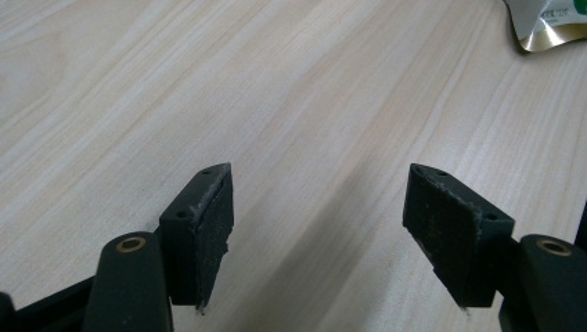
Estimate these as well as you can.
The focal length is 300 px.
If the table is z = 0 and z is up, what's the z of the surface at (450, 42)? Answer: 0.000 m
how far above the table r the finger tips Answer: 0.018 m
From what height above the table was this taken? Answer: 0.124 m
